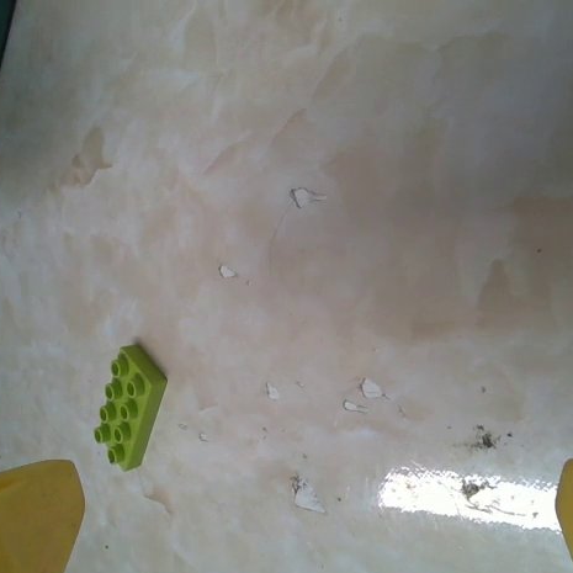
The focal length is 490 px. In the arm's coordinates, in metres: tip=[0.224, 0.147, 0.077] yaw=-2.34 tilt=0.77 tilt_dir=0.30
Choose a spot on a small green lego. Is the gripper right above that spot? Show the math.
Small green lego: at (134, 391)
Where the gripper would land: (465, 400)
Gap right in the image ~ -0.163 m
Gap up in the image ~ -0.026 m
Image right, in the arm's axes = (cos(yaw), sin(yaw)) = (cos(-2.34), sin(-2.34)) = (-0.696, -0.718)
Image up, in the arm's axes = (-sin(yaw), cos(yaw)) = (0.718, -0.696)
Move = gap right * image right + gap up * image up = -0.163 * (-0.696, -0.718) + (-0.026) * (0.718, -0.696) = (0.095, 0.135) m
Target = tip + move = (0.224, 0.147) + (0.095, 0.135) = (0.319, 0.282) m
Length of the move = sqrt(0.095**2 + 0.135**2) = 0.165 m
Lined up (within 0.02 m)? 0.165 >= 0.02, so no
